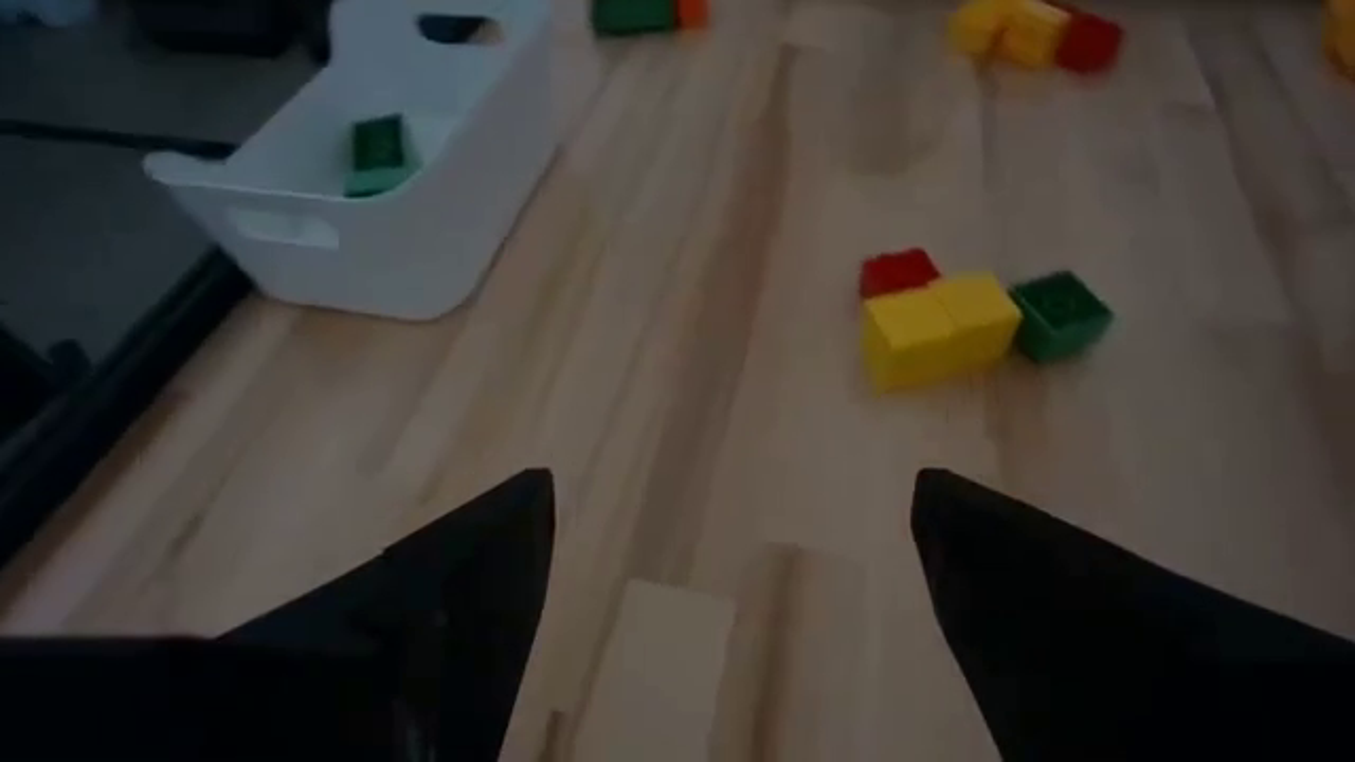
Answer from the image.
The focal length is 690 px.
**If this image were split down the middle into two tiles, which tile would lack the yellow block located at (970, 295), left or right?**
left

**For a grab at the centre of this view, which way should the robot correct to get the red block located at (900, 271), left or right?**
right

